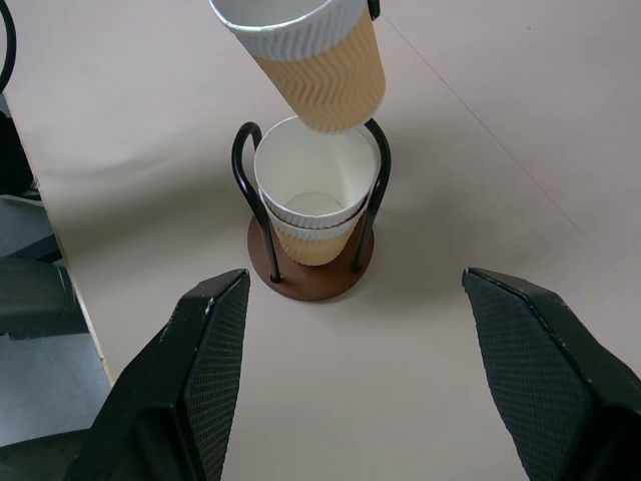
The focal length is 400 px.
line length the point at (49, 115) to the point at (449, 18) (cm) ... 44.1
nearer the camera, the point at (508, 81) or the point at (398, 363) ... point at (398, 363)
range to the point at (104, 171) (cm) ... 36.2
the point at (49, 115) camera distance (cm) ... 38.4
